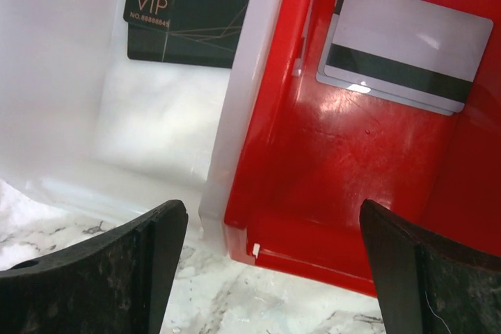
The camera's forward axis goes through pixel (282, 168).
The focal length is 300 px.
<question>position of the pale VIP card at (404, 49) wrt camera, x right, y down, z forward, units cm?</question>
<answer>(7.2, -7.0, 17.6)</answer>
